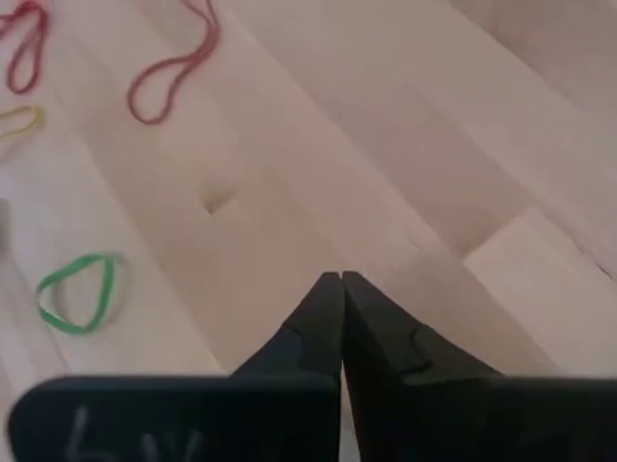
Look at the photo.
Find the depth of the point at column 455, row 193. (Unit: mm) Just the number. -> 221
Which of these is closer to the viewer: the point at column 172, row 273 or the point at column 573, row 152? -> point at column 573, row 152
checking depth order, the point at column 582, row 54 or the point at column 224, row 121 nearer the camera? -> point at column 582, row 54
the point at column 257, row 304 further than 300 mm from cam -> No.
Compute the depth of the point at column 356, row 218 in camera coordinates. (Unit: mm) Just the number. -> 234
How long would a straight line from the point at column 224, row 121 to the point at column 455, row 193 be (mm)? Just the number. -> 149
